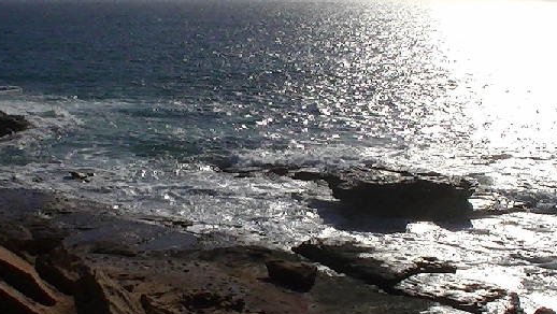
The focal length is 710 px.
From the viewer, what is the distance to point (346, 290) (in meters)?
21.6

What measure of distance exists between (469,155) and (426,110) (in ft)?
52.0

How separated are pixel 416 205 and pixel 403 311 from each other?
9443 millimetres

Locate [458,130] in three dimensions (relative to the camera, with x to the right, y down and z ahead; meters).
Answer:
(12.12, -1.78, 48.64)

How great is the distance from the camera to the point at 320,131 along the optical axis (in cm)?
4663

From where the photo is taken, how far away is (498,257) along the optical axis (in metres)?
24.9

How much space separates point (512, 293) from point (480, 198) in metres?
10.6

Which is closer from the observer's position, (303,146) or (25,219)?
(25,219)

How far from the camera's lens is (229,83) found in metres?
69.6

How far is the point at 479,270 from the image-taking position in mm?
23573

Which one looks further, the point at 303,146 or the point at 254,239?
the point at 303,146

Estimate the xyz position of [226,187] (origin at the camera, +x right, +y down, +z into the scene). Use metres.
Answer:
(-2.37, 1.39, 32.30)

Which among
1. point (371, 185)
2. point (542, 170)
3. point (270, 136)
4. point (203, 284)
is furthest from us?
point (270, 136)

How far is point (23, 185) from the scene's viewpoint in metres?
30.7

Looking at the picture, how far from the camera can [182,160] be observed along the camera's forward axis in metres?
37.1

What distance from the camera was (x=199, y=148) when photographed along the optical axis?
131 feet

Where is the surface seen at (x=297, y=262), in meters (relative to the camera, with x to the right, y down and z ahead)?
(0.59, 3.35, 22.70)

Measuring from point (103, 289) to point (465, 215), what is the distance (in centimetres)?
2060

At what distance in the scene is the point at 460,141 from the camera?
45.2m

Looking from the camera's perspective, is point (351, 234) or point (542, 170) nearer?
point (351, 234)

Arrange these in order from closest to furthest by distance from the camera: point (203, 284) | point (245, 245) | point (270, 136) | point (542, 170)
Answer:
point (203, 284)
point (245, 245)
point (542, 170)
point (270, 136)

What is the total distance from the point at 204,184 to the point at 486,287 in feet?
48.1

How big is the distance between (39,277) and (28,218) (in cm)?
1495
